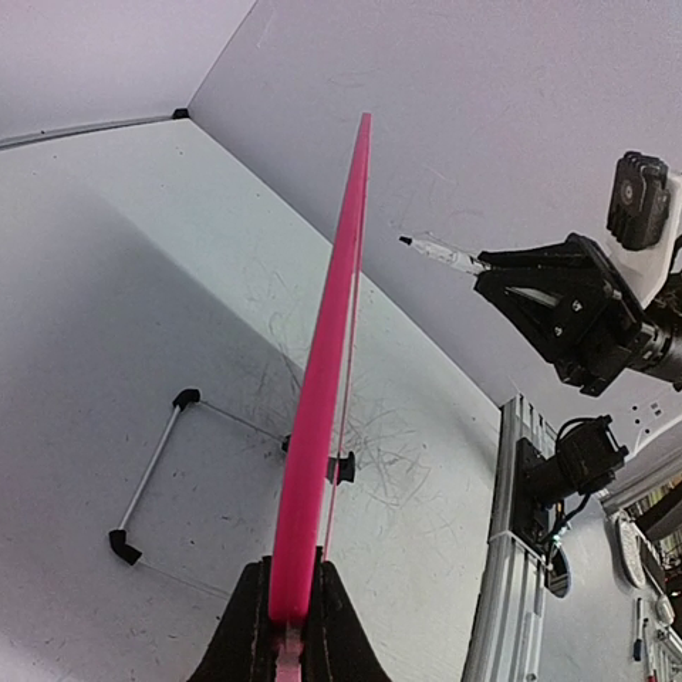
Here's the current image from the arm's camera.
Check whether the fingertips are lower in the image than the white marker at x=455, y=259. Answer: yes
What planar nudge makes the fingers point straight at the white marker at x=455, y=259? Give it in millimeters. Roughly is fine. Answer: right by 93, up by 10
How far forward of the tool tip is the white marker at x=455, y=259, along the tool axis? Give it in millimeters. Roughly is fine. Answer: 198
